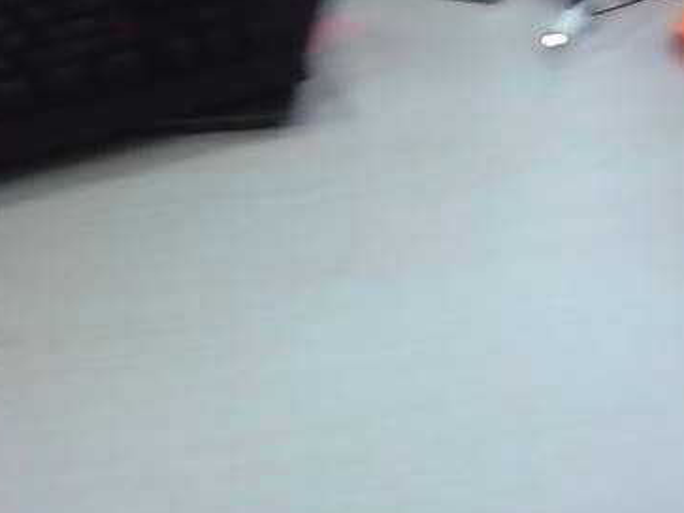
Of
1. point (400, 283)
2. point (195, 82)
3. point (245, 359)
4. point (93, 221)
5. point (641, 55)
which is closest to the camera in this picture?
point (245, 359)

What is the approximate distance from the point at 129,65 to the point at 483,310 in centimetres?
19.8

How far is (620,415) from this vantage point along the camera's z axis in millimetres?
259

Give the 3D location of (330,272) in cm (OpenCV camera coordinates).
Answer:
(-0.4, 0.6, 32.7)

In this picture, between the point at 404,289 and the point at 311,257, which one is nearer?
the point at 404,289

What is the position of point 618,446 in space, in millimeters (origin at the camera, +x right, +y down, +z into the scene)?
(82, 57, 250)

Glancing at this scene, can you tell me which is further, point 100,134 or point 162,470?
point 100,134

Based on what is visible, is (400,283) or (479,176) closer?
(400,283)

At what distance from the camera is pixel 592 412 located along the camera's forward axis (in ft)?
0.858

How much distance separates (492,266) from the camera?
0.321 meters

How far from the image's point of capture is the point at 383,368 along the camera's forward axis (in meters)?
0.285

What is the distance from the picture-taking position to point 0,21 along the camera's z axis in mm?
414

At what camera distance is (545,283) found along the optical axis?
0.310 metres

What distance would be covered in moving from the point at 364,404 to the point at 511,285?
0.248 ft

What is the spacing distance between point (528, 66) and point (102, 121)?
0.216 metres

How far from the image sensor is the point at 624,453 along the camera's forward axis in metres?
0.248

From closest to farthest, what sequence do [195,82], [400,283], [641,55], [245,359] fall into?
[245,359]
[400,283]
[195,82]
[641,55]

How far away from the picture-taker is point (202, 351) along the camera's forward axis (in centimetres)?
30.0

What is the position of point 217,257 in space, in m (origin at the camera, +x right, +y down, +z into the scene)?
(-0.048, 0.000, 0.341)

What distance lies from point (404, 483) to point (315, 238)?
12.3 cm

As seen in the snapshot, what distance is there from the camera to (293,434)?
26.7 centimetres

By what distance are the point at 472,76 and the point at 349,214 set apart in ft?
0.436
